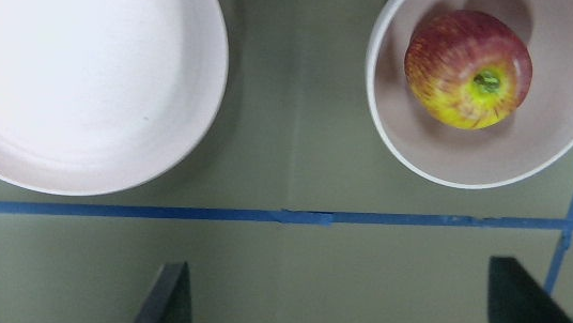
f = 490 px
Prompt: please estimate depth for the apple at 468,65
Use m.
Response: 0.281

Prompt: Before I pick it up, is the apple at 468,65 wider than 0.14 m?
Response: No.

Prompt: Distance, the plate at 91,39 to the apple at 468,65 in m?
Response: 0.235

